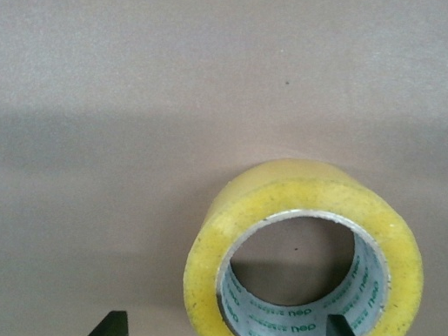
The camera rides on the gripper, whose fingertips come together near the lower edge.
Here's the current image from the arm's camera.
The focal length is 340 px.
Should the jaws be shifted right to match up with the tape seen at (303, 272)? Answer: Yes
For this image, determine the depth of the tape seen at (303, 272). Round it. Answer: 8 inches
Looking through the wrist camera, do I go up or down to face the tape seen at (303, 272) head-on? Answer: Up
